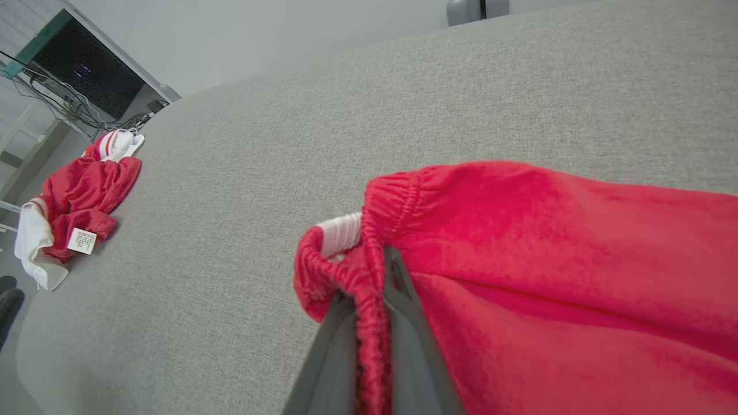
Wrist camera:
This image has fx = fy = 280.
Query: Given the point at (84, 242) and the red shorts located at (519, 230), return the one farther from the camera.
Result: point at (84, 242)
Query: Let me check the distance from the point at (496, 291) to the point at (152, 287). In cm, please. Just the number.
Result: 27.2
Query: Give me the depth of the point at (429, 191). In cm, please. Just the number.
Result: 14.1
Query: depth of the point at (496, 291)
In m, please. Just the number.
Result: 0.135
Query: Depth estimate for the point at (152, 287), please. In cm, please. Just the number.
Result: 24.4
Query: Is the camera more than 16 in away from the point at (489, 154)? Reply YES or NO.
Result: NO
